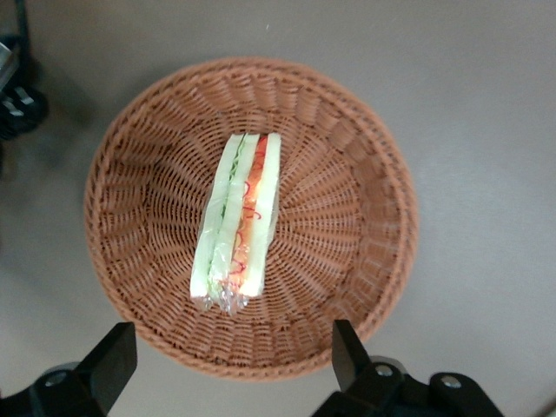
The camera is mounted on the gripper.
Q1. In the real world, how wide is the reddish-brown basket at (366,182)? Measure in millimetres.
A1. Approx. 292 mm

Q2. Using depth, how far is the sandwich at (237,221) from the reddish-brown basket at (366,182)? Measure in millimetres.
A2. Approx. 132 mm

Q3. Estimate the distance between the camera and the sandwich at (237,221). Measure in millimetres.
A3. Approx. 247 mm

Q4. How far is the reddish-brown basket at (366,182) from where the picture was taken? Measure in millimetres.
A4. Approx. 310 mm

